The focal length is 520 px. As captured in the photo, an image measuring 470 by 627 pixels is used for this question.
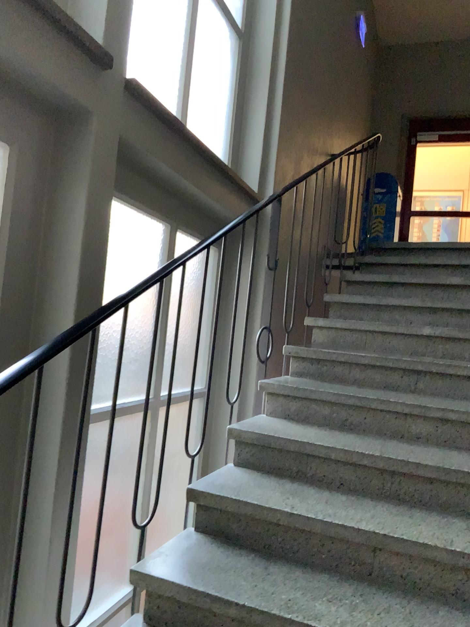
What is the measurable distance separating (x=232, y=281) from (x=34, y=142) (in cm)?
93

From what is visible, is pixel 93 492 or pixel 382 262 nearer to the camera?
pixel 93 492

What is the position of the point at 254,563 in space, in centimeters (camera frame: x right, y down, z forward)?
(6, 79, 162)

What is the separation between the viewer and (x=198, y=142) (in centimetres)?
231

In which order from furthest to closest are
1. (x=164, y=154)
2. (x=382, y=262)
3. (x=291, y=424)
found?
(x=382, y=262) > (x=291, y=424) > (x=164, y=154)

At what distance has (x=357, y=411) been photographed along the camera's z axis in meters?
2.27

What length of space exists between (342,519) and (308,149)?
129 inches

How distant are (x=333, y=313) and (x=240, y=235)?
1210 millimetres

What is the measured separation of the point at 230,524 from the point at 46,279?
1.01 m

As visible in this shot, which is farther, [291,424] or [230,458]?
[230,458]

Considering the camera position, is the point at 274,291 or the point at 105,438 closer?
the point at 105,438

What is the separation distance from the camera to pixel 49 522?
62.6 inches

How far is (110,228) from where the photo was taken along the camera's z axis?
7.33ft

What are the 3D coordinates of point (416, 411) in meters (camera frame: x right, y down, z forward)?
(0.78, 0.45, 2.23)

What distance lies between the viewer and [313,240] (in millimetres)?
3133

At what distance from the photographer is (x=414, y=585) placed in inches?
61.0

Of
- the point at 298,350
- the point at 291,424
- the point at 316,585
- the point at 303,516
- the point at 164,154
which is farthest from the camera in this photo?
the point at 298,350

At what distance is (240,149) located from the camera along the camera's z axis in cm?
321

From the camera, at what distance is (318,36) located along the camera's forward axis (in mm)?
4289

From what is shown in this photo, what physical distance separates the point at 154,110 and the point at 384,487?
1610 mm

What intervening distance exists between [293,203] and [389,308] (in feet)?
2.82

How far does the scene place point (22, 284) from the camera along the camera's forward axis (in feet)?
5.15

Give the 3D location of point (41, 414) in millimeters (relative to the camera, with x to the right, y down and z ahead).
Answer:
(-583, 324, 1585)
